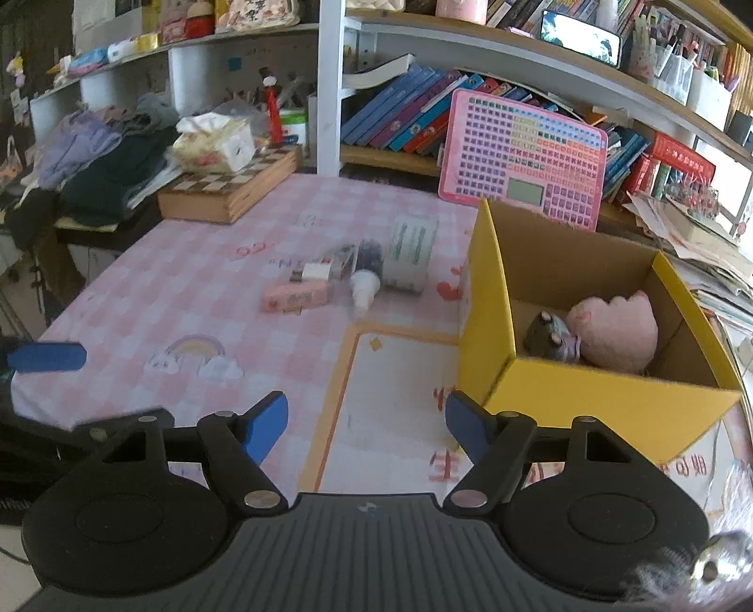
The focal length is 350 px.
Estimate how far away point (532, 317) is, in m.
0.380
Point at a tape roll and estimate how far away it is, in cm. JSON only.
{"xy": [409, 250], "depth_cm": 34.7}
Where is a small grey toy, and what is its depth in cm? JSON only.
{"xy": [548, 336], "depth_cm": 29.9}
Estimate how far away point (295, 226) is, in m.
0.498
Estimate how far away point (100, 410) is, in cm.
24.9
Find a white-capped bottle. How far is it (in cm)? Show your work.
Position in the image: (365, 277)
Edge pixels: (350, 277), (380, 280)
Size in the image = sqrt((380 - 350)^2 + (280 - 277)^2) = 30 px
Real size: about 3.2 cm
Depth = focal length * real size / size in the image = 350 * 3.2 / 30 = 37.3 cm
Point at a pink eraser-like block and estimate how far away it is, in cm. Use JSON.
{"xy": [295, 296], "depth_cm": 35.7}
